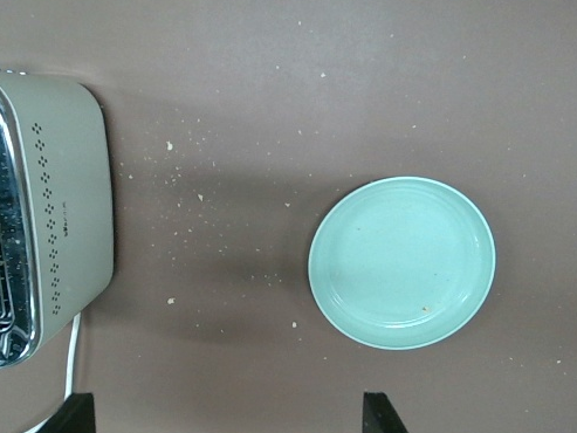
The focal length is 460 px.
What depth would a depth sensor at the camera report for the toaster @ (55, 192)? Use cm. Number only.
37.4

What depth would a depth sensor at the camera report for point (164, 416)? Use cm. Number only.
57.9

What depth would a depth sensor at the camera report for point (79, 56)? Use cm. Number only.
47.6

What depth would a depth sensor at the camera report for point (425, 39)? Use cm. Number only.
46.7

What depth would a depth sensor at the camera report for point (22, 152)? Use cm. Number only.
33.2

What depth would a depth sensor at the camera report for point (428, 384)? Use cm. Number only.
55.7

